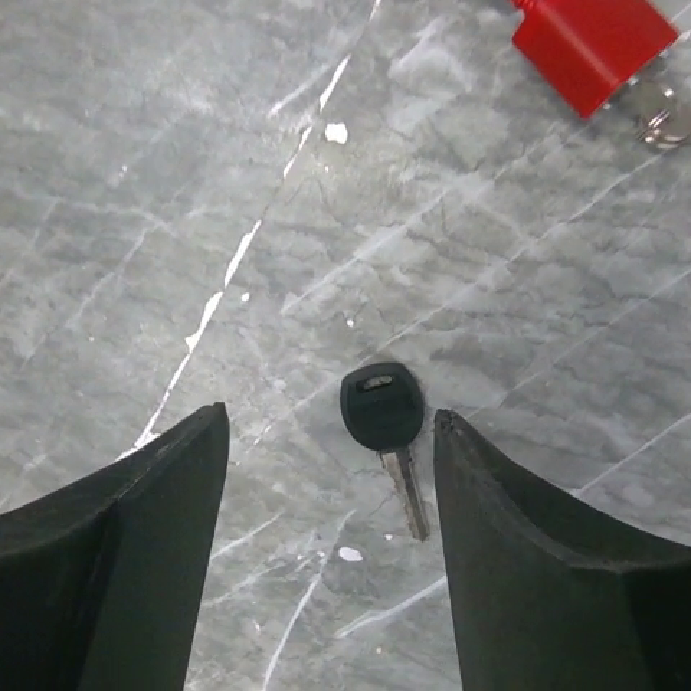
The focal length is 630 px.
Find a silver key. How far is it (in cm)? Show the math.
Pixel: (396, 459)
Opposite edges: (393, 451), (427, 533)
Span in the image = √((427 - 393)² + (533 - 451)²) = 89 px
Actual span ≈ 3.2 cm
Distance from the camera = focal length · actual span / span in the image = 630 · 3.2 / 89 = 22.7 cm
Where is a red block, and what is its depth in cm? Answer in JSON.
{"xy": [588, 39], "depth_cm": 15.8}
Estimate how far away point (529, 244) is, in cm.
19.5
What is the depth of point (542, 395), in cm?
20.2
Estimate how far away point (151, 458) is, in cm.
10.7
